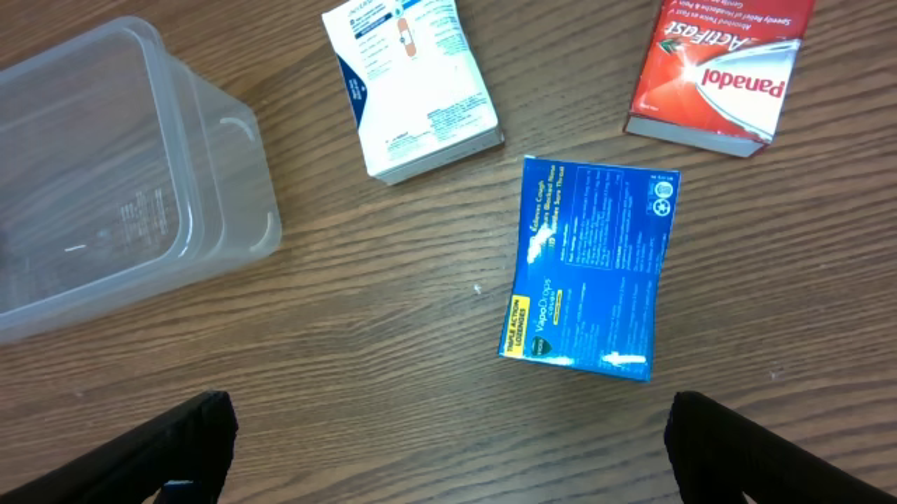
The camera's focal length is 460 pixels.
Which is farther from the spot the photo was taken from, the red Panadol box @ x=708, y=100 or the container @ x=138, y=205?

the container

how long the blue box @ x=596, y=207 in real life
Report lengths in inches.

around 4 inches

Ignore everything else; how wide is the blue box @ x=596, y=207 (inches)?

around 3 inches

